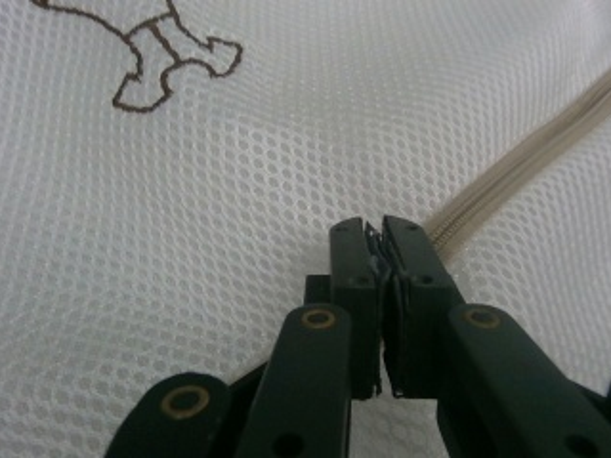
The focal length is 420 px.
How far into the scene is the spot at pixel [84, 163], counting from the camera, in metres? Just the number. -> 0.130
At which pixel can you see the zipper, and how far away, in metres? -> [524, 163], 0.142 m
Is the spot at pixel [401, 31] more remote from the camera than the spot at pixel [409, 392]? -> Yep.
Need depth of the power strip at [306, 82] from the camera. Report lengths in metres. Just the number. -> Not in the image.
